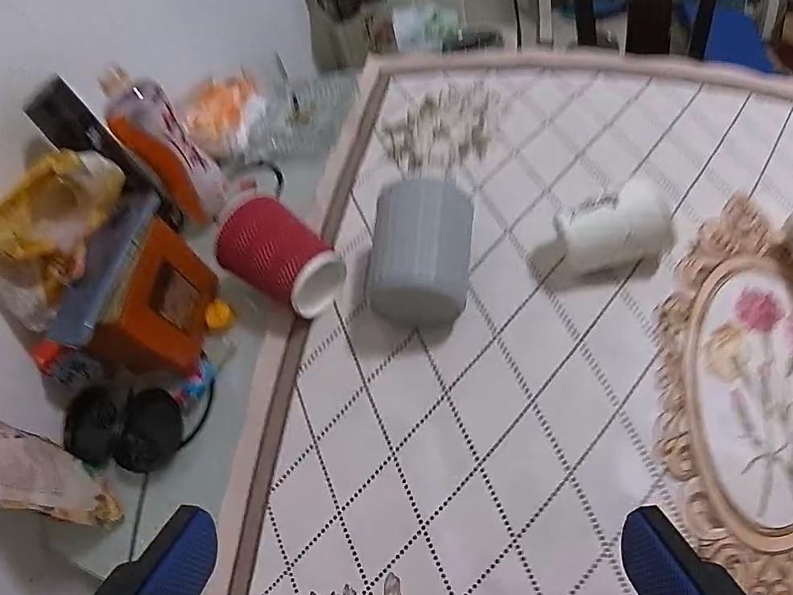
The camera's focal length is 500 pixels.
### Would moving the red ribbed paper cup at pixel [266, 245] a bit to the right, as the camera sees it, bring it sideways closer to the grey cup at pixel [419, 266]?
yes

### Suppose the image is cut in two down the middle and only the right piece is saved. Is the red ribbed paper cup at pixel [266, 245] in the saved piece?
no

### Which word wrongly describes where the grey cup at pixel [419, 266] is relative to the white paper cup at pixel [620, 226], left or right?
right

